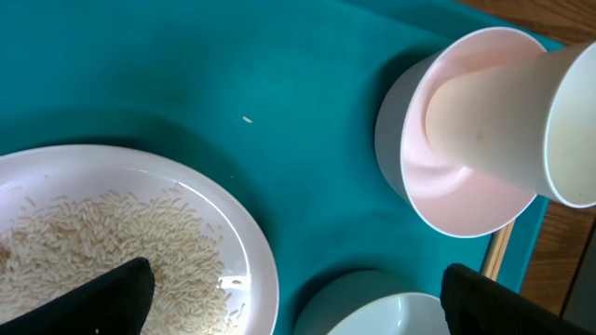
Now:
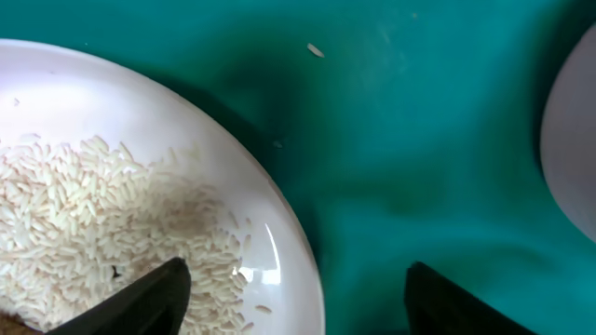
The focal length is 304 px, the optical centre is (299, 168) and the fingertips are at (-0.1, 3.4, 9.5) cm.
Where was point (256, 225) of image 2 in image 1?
[225, 228]
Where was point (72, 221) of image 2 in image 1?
[101, 250]
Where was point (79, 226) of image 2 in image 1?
[107, 253]
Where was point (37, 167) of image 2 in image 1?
[67, 220]
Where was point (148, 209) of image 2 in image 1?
[153, 232]
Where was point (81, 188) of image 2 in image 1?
[104, 227]
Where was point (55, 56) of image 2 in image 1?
[74, 150]
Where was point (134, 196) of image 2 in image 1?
[143, 226]
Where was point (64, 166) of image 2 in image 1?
[88, 214]
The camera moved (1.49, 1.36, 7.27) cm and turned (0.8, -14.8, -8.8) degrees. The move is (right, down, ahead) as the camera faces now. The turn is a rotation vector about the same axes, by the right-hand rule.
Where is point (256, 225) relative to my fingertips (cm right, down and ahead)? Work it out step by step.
Same point in image 1: (225, 228)
Lens distortion: small
With the camera's turn undone = (225, 228) rotated by (-0.8, 14.8, 8.8) degrees = (296, 225)
Parallax in x = 296 - 256 = 40 px
Pixels from centre = 296 - 299 = -3 px
Depth = (focal length * move right - pixels from centre * move ahead) / parallax = (304 * 1.49 - (-3) * 7.27) / 40 = (452.96 - (-21.81)) / 40 = 474.77 / 40 = 11.9 cm
Right of the camera = (x - centre x) * depth / focal length = (256 - 299) * 11.9 / 304 = -1.7 cm
Down from the camera = (y - centre y) * depth / focal length = (225 - 168) * 11.9 / 304 = 2.2 cm
Offset = (right, down, depth) - fingertips = (-1.7, 2.2, 11.9) - (-0.1, 3.4, 9.5) = (-1.6, -1.2, 2.4) cm
Between the fingers? no
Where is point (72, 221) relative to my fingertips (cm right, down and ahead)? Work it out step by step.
Same point in image 1: (101, 250)
Lens distortion: small
With the camera's turn undone = (101, 250) rotated by (-0.8, 14.8, 8.8) degrees = (189, 222)
Parallax in x = 189 - 72 = 117 px
Pixels from centre = 189 - 299 = -110 px
Depth = (focal length * move right - pixels from centre * move ahead) / parallax = (304 * 1.49 - (-110) * 7.27) / 117 = (452.96 - (-799.7)) / 117 = 1252.66 / 117 = 10.7 cm
Right of the camera = (x - centre x) * depth / focal length = (72 - 299) * 10.7 / 304 = -8.0 cm
Down from the camera = (y - centre y) * depth / focal length = (221 - 168) * 10.7 / 304 = 1.9 cm
Offset = (right, down, depth) - fingertips = (-8.0, 1.9, 10.7) - (-0.1, 3.4, 9.5) = (-7.9, -1.5, 1.2) cm
Between the fingers? no
